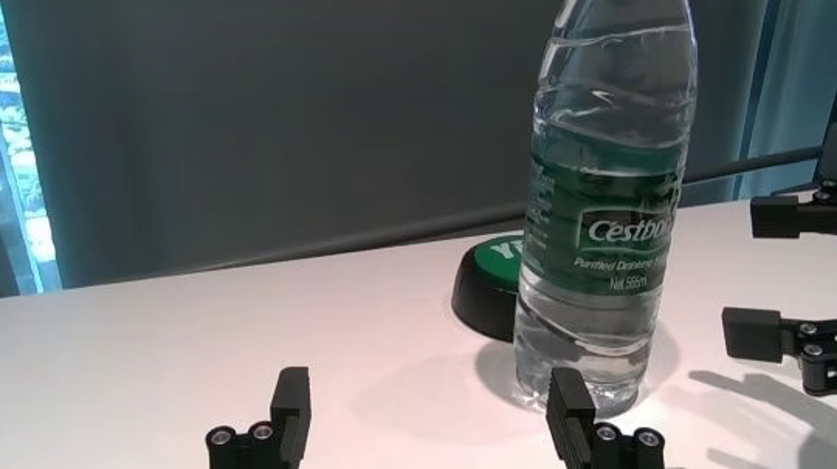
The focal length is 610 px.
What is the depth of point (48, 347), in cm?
34.3
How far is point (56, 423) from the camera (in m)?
0.28
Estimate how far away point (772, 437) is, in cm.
26.9
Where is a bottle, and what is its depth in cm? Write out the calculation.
Location: (608, 160)
Edges: (532, 127), (686, 153)
Span in the image = √((686 - 532)² + (153 - 127)²) = 156 px
True span ≈ 6.1 cm
Distance = focal length · true span / span in the image = 610 · 6.1 / 156 = 23.9 cm
